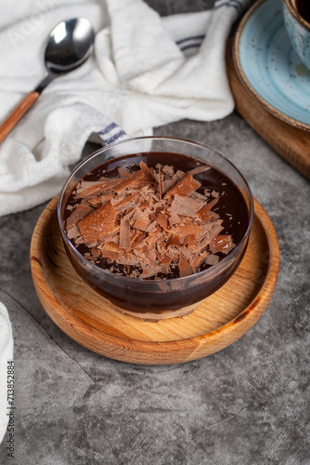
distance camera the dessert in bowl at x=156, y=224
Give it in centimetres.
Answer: I'd estimate 49.8 cm.
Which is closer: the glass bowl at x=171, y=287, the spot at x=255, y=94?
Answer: Pretty sure it's the glass bowl at x=171, y=287.
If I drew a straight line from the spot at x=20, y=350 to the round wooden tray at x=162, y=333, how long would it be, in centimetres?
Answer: About 9.2 cm apart.
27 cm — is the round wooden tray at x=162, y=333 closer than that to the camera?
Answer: no
